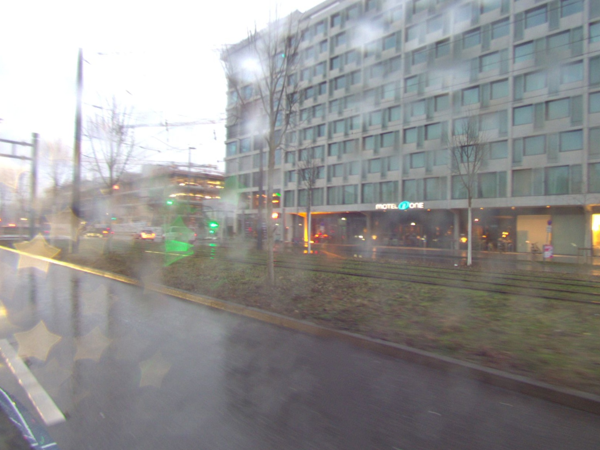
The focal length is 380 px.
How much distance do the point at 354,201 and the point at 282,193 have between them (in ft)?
44.4

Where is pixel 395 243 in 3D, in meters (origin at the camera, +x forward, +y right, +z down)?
(55.37, 14.11, 2.68)

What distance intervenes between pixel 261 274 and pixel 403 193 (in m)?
33.9

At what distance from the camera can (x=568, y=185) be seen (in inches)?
1208

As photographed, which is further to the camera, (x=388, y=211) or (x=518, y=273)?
(x=388, y=211)

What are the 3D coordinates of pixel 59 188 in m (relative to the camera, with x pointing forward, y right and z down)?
(23.42, -14.22, -2.13)

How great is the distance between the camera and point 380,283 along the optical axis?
927 cm

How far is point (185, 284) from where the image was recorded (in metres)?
8.94

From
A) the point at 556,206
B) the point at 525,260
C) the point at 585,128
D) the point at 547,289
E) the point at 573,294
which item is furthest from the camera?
the point at 556,206

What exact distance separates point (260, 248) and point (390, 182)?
22.1 metres

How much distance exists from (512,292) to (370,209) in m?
37.2

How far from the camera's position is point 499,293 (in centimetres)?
801

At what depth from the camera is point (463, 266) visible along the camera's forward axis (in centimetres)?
1568

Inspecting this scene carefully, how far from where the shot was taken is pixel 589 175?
1169 inches

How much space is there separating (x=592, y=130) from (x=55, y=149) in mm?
38313

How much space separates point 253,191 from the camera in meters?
65.7

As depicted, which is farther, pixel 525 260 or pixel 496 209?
pixel 496 209

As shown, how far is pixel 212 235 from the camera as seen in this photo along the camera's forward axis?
77.4 m

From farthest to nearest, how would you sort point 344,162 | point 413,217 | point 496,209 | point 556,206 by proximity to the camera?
point 344,162
point 413,217
point 496,209
point 556,206

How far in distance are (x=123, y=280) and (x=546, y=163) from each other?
112ft

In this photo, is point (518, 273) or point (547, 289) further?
point (518, 273)

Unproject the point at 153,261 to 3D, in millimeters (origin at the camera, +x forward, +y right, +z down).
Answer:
(15902, -5951, 1465)

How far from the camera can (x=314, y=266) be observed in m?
13.9
